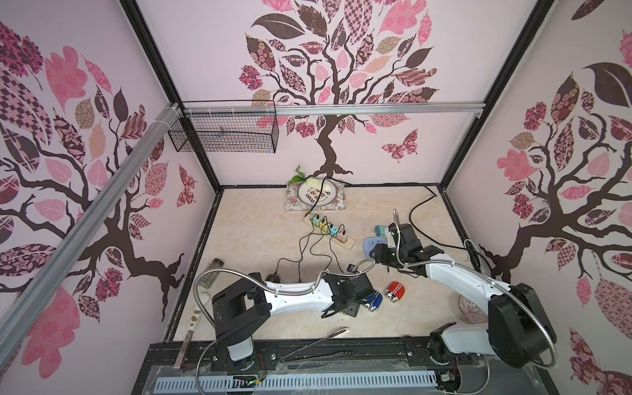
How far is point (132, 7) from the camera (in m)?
0.676
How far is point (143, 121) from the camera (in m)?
0.757
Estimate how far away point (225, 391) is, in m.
0.700
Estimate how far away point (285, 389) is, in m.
0.701
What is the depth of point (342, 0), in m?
0.703
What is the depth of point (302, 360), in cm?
74.2
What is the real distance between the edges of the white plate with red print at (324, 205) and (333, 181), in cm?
13.8
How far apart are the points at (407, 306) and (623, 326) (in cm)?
49.8
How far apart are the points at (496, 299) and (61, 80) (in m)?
1.005
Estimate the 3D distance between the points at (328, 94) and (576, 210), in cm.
84.0
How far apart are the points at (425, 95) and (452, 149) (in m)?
0.349
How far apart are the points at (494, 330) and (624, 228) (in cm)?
40.6
